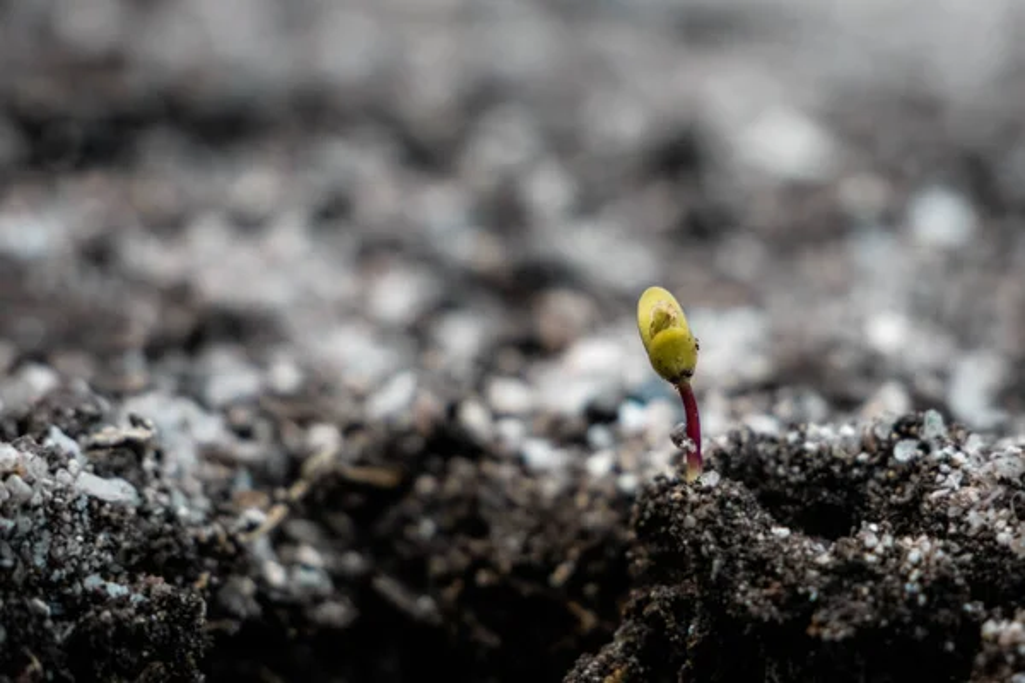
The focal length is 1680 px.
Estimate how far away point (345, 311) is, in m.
0.242
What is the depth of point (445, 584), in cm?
19.2
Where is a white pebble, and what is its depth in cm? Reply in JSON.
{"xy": [106, 489], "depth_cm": 16.6}
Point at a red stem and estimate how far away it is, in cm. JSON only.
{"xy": [691, 431], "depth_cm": 16.5}
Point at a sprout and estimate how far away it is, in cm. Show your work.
Location: (672, 359)
Opposite edges: (653, 287), (699, 475)
Size in pixels = sqrt((699 - 653)^2 + (475 - 287)^2) = 194 px
Actual size: about 1.8 cm
Depth = focal length * actual size / size in pixels = 1680 * 1.8 / 194 = 15.6 cm
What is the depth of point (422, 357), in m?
0.230
